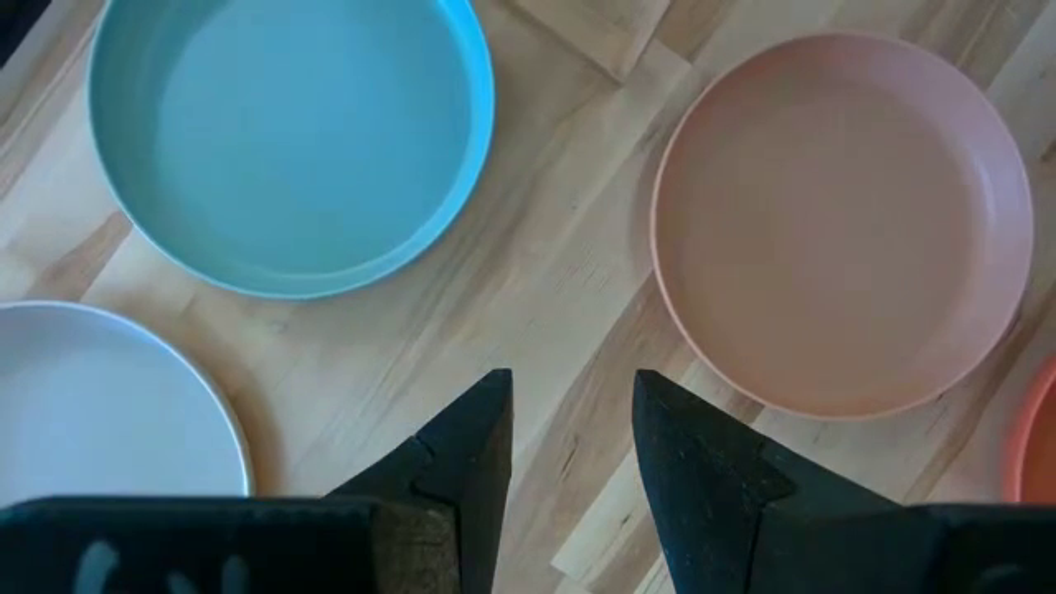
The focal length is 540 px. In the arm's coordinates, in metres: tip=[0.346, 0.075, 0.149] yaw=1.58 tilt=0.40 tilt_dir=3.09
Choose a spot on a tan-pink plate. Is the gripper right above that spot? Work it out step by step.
Tan-pink plate: at (845, 220)
Where the gripper would land: (545, 354)
Error right in the image: about 0.155 m
Error up in the image: about 0.068 m
Image right, in the arm's axes = (cos(yaw), sin(yaw)) = (cos(1.58), sin(1.58)) = (-0.009, 1.000)
Image up, in the arm's axes = (-sin(yaw), cos(yaw)) = (-1.000, -0.009)
Move = error right * image right + error up * image up = 0.155 * (-0.009, 1.000) + 0.068 * (-1.000, -0.009) = (-0.069, 0.154) m
New position = tip + move = (0.346, 0.075) + (-0.069, 0.154) = (0.277, 0.229) m
Distance to move = sqrt((-0.069)^2 + 0.154^2) = 0.169 m
Lined up (within 0.02 m)? 0.169 >= 0.02, so no
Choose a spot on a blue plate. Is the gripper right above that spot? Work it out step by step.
Blue plate: at (294, 113)
Where the gripper would land: (545, 354)
Error right in the image: about -0.124 m
Error up in the image: about 0.121 m
Image right, in the arm's axes = (cos(yaw), sin(yaw)) = (cos(1.58), sin(1.58)) = (-0.009, 1.000)
Image up, in the arm's axes = (-sin(yaw), cos(yaw)) = (-1.000, -0.009)
Move = error right * image right + error up * image up = -0.124 * (-0.009, 1.000) + 0.121 * (-1.000, -0.009) = (-0.120, -0.125) m
New position = tip + move = (0.346, 0.075) + (-0.120, -0.125) = (0.226, -0.050) m
Distance to move = sqrt((-0.120)^2 + (-0.125)^2) = 0.173 m
Lined up (within 0.02 m)? 0.173 >= 0.02, so no
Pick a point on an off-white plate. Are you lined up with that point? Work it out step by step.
Off-white plate: at (119, 426)
Where the gripper would land: (545, 354)
Error right in the image: about -0.212 m
Error up in the image: about -0.034 m
Image right, in the arm's axes = (cos(yaw), sin(yaw)) = (cos(1.58), sin(1.58)) = (-0.009, 1.000)
Image up, in the arm's axes = (-sin(yaw), cos(yaw)) = (-1.000, -0.009)
Move = error right * image right + error up * image up = -0.212 * (-0.009, 1.000) + (-0.034) * (-1.000, -0.009) = (0.036, -0.212) m
New position = tip + move = (0.346, 0.075) + (0.036, -0.212) = (0.382, -0.137) m
Distance to move = sqrt(0.036^2 + (-0.212)^2) = 0.215 m
Lined up (within 0.02 m)? 0.215 >= 0.02, so no
